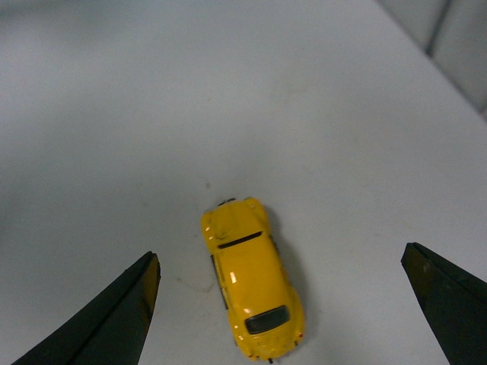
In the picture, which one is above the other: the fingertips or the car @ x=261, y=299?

the fingertips

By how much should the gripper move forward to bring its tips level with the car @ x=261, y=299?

1.7 in

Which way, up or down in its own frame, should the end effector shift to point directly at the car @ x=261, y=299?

down

